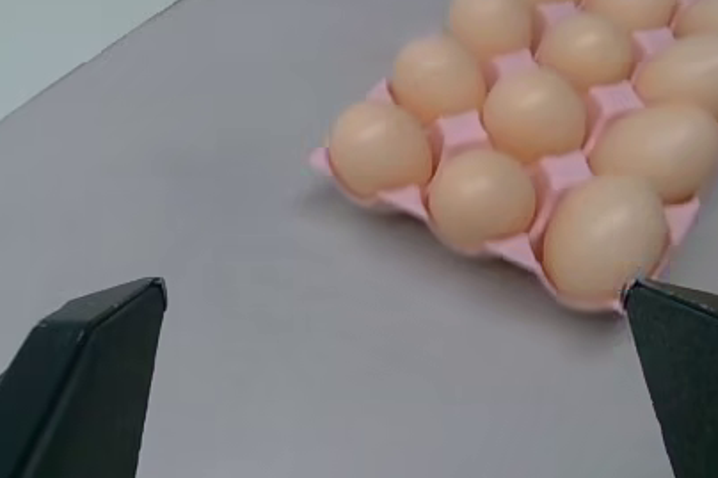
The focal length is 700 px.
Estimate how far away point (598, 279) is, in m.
0.232
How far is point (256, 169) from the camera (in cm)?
31.3
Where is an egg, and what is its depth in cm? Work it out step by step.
Position in the image: (670, 144)
Edge pixels: (612, 125), (715, 169)
Apparent size = sqrt((715 - 612)**2 + (169 - 125)**2) = 112 px
Real size ~ 3.9 cm
Depth = focal length * real size / apparent size = 700 * 3.9 / 112 = 24.4 cm
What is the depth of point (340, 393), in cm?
24.0
